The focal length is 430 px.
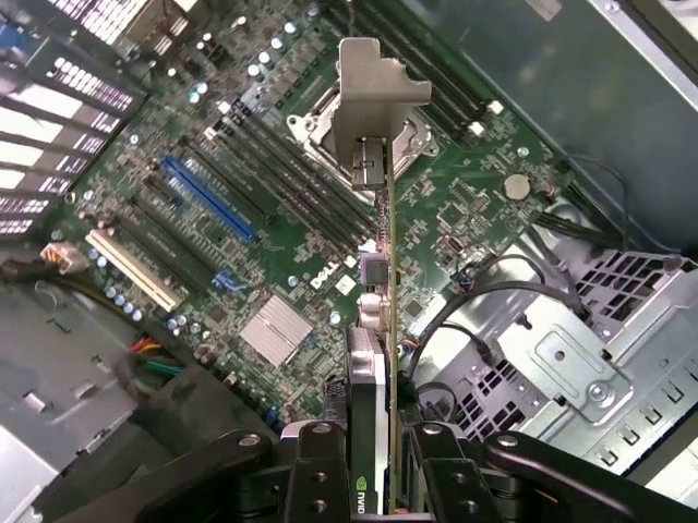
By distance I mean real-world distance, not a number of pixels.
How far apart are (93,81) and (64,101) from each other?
0.022m

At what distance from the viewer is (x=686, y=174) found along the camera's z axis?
0.232 meters

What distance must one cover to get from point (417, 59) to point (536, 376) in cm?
23.9

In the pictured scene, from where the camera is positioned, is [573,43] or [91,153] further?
[91,153]

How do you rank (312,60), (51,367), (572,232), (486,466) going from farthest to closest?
(572,232) → (312,60) → (51,367) → (486,466)

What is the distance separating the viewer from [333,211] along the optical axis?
33.3 cm

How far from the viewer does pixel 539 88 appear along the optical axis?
0.915 feet

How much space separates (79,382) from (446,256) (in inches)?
10.45

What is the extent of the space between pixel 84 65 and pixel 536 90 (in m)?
0.284

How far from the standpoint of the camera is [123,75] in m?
0.298

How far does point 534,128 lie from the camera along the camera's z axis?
0.322 metres

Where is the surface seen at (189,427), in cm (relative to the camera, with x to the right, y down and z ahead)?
(-9.7, 9.9, 26.1)

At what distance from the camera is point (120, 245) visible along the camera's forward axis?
1.106 ft

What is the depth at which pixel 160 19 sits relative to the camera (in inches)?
12.00

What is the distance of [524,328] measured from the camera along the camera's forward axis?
0.859 ft

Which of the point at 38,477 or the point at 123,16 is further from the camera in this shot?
the point at 123,16

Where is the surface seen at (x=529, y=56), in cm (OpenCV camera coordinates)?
(11.0, -12.8, 25.9)

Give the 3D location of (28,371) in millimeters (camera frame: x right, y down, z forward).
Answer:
(-182, 60, 242)

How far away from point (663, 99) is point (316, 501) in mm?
227

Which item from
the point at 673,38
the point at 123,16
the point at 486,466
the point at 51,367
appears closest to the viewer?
the point at 486,466

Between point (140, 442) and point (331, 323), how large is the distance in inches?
6.29

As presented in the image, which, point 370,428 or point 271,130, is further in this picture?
point 271,130

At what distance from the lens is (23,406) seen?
222 millimetres
